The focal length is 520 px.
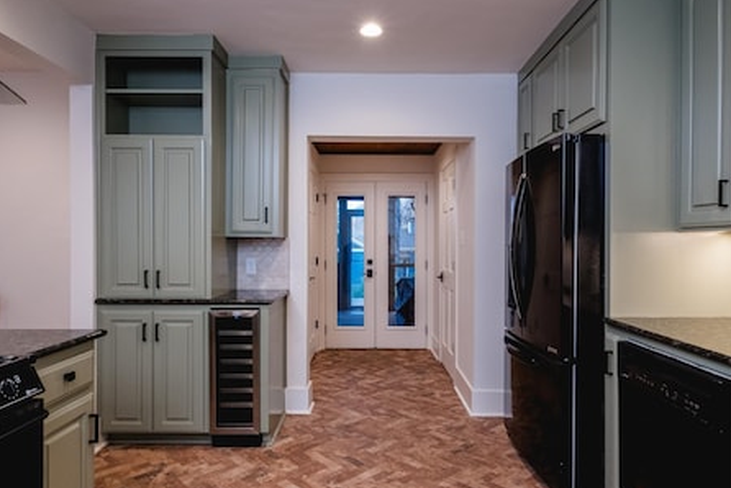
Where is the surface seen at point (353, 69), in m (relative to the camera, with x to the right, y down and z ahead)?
(-0.09, -1.27, 3.74)

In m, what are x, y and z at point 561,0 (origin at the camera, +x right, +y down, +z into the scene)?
(1.02, -1.27, 2.67)

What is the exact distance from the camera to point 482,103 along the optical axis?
12.5 ft

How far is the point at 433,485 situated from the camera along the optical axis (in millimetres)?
2724

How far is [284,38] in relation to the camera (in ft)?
10.5

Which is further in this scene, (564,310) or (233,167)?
(233,167)

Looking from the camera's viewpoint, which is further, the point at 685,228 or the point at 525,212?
the point at 525,212

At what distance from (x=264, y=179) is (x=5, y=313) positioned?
2366mm

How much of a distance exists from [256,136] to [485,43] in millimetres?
1636

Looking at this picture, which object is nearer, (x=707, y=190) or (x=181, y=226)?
(x=707, y=190)

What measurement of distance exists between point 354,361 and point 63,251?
9.51ft

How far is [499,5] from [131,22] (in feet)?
6.85

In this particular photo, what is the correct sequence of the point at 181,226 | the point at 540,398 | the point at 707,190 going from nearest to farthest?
the point at 707,190, the point at 540,398, the point at 181,226

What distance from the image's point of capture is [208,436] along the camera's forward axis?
3.23 meters

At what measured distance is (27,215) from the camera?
401 cm

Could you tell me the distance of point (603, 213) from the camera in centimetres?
239

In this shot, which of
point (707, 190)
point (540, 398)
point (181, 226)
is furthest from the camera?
point (181, 226)

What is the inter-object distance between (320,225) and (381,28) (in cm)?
306

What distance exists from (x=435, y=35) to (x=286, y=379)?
2.58m

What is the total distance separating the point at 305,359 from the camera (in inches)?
153

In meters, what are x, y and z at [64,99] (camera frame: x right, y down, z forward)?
(-2.34, -1.13, 4.00)

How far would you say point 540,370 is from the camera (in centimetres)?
266

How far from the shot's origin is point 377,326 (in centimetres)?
604
